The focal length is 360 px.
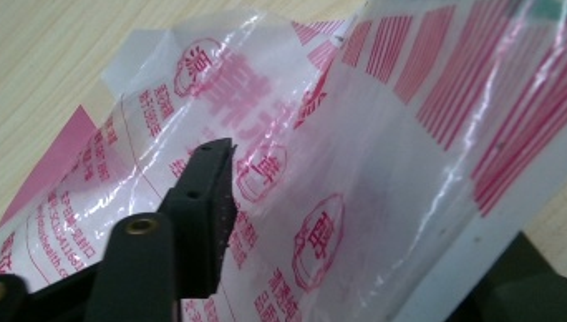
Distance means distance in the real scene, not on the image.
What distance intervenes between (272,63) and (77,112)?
114mm

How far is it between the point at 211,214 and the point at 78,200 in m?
0.098

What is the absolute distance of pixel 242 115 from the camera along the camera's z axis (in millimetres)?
125

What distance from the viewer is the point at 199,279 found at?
0.228 ft

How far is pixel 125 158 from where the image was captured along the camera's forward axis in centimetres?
13.9

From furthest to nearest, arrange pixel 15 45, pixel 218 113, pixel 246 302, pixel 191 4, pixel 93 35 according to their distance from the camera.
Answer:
pixel 15 45 > pixel 93 35 > pixel 191 4 > pixel 218 113 > pixel 246 302

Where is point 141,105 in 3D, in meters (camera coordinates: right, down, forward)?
(-0.061, -0.024, 0.153)

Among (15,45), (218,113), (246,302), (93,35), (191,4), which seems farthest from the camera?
(15,45)

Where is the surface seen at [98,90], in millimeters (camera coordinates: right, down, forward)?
(-94, -36, 180)

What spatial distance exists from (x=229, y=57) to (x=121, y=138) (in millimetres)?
55

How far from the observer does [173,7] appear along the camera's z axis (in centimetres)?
17.9

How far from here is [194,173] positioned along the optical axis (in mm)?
74

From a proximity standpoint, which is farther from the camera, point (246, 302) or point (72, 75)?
point (72, 75)

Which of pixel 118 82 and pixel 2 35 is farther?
pixel 2 35

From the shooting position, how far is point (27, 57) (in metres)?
0.219

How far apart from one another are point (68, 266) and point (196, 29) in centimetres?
11.1

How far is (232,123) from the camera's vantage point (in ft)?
0.414

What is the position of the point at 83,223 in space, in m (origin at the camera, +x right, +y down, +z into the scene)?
(-0.076, 0.024, 0.134)

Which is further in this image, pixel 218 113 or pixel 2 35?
pixel 2 35

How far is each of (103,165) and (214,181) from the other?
92 millimetres

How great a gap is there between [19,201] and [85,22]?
108 mm

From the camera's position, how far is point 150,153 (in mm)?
137

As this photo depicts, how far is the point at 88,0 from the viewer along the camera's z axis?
8.36 inches
